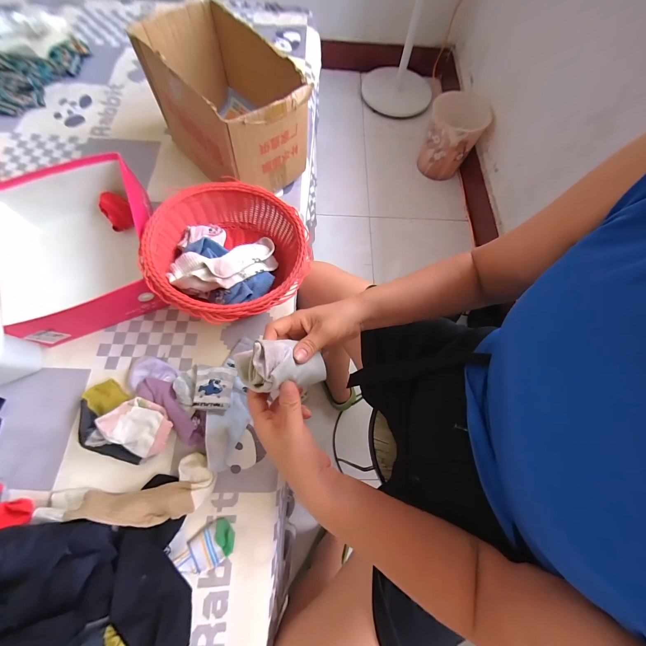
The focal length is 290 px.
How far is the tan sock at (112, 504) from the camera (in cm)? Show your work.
Opposite edges: (31, 521), (212, 472)
True size ≈ 27.8 cm
Apparent size = √((212 - 31)² + (521 - 472)²) = 188 px
Distance from the camera = focal length × true size / apparent size = 290 × 27.8 / 188 = 42.9 cm
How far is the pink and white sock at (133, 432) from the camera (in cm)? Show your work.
Opposite edges: (96, 419), (161, 450)
True size ≈ 11.5 cm
Apparent size = √((161 - 96)² + (450 - 419)²) = 72 px
Distance from the camera = focal length × true size / apparent size = 290 × 11.5 / 72 = 46.3 cm
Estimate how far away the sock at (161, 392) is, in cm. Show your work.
Opposite edges: (129, 367), (204, 440)
True size ≈ 17.4 cm
Apparent size = √((204 - 129)² + (440 - 367)²) = 105 px
Distance from the camera = focal length × true size / apparent size = 290 × 17.4 / 105 = 48.1 cm
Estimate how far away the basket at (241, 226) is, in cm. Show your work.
Opposite edges: (138, 252), (311, 252)
True size ≈ 33.1 cm
Apparent size = 311 - 138 = 173 px
Distance from the camera = focal length × true size / apparent size = 290 × 33.1 / 173 = 55.5 cm
